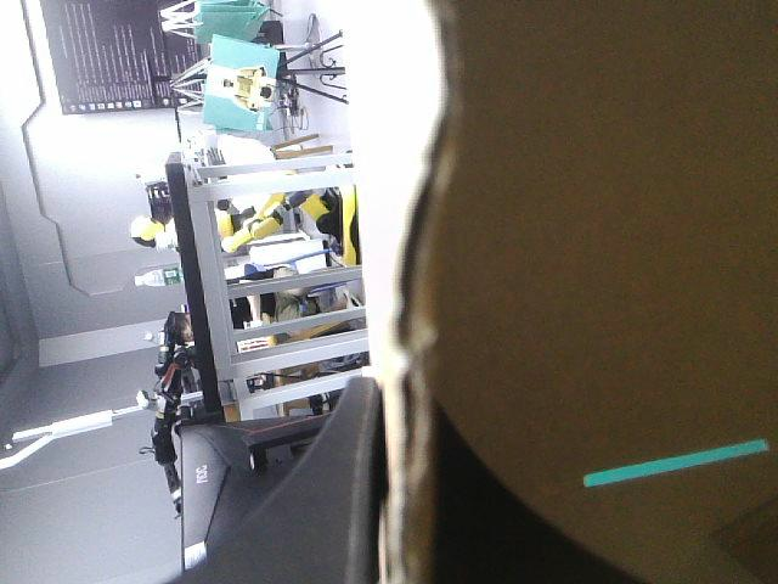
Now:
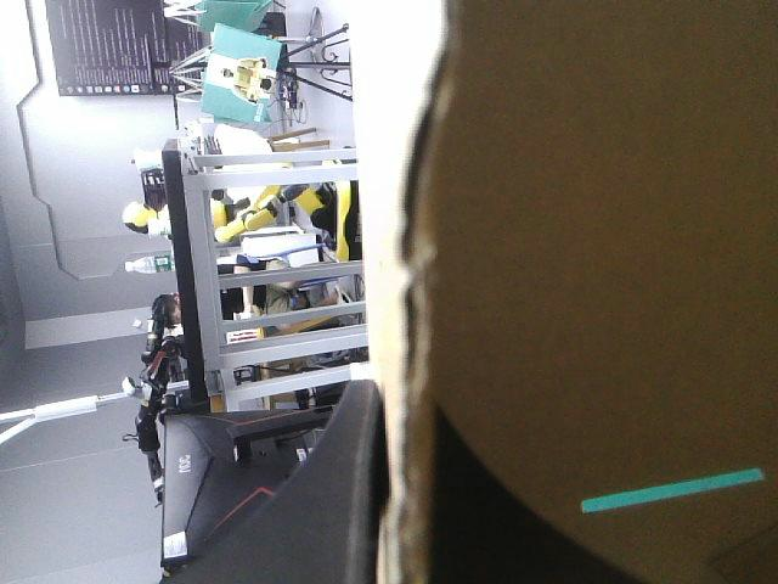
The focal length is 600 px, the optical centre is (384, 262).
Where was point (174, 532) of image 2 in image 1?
[194, 542]
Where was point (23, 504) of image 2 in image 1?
[44, 521]
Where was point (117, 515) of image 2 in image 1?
[137, 528]
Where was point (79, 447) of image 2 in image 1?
[97, 462]
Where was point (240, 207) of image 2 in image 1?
[245, 216]
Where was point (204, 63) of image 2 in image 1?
[204, 75]
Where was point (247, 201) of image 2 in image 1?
[252, 210]
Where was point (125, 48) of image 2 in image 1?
[126, 63]
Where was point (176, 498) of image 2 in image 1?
[195, 508]
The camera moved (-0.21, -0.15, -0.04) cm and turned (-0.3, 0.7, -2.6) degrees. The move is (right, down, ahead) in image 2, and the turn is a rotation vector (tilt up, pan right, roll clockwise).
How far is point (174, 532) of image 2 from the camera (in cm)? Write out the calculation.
Same point in image 1: (194, 542)
Lens distortion: small
Without the rotation = (194, 542) rotated by (0.3, -0.7, 2.6) degrees = (174, 530)
Shift in y = 530 - 532 = -2 px, too small to triangulate
Depth ~ 147.0 cm
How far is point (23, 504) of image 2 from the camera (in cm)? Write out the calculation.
Same point in image 1: (44, 521)
Lens distortion: small
Without the rotation = (44, 521) rotated by (0.3, -0.7, 2.6) degrees = (24, 503)
Shift in x = 24 - 23 = 1 px, too small to triangulate
Depth ~ 351.8 cm
